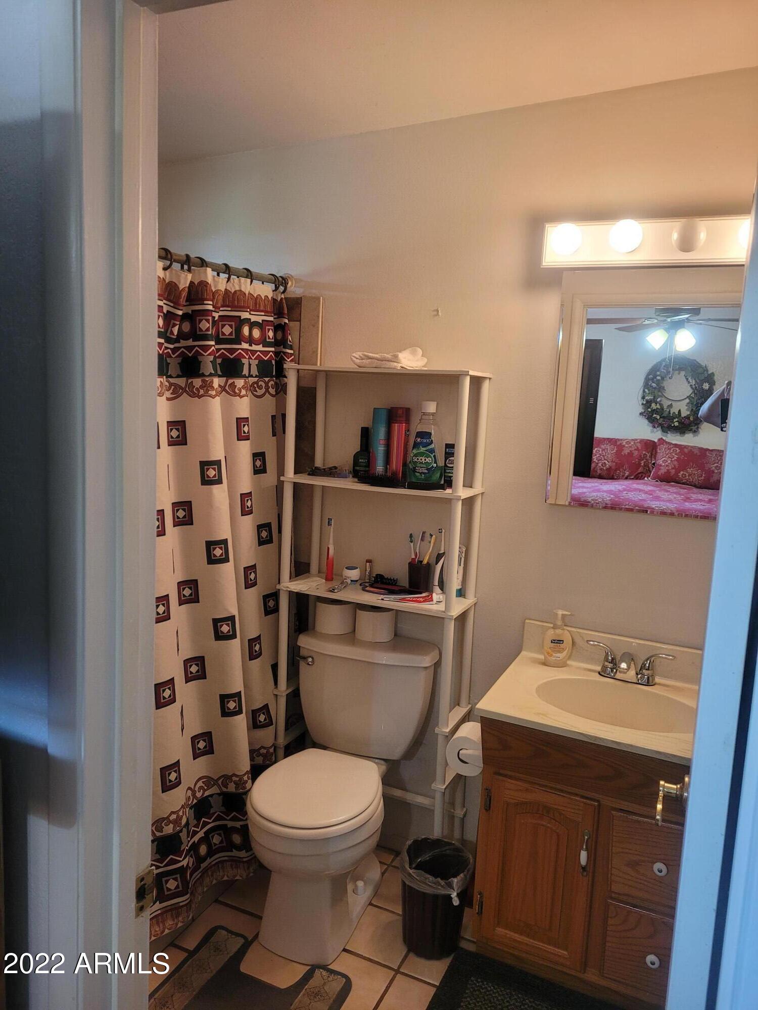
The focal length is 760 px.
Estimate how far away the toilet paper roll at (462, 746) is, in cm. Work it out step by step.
Opposite edges: (465, 722), (467, 777)
Real size ≈ 14.9 cm
Size in pixels = √((467 − 465)² + (777 − 722)²) = 55 px
Distance from the camera = focal length × real size ÷ size in pixels = 760 × 14.9 ÷ 55 = 205.9 cm
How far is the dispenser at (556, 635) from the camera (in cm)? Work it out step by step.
Opposite edges: (559, 609), (557, 667)
Real size ≈ 17.2 cm
Size in pixels = √((559 − 557)² + (667 − 609)²) = 58 px
Distance from the camera = focal length × real size ÷ size in pixels = 760 × 17.2 ÷ 58 = 225.4 cm
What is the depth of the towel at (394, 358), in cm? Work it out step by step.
Opposite edges: (351, 358), (427, 358)
Real size ≈ 22.7 cm
Size in pixels = 427 − 351 = 76 px
Distance from the camera = focal length × real size ÷ size in pixels = 760 × 22.7 ÷ 76 = 227.0 cm
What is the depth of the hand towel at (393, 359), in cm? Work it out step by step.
Opposite edges: (350, 358), (426, 358)
Real size ≈ 22.7 cm
Size in pixels = 426 − 350 = 76 px
Distance from the camera = focal length × real size ÷ size in pixels = 760 × 22.7 ÷ 76 = 227.0 cm
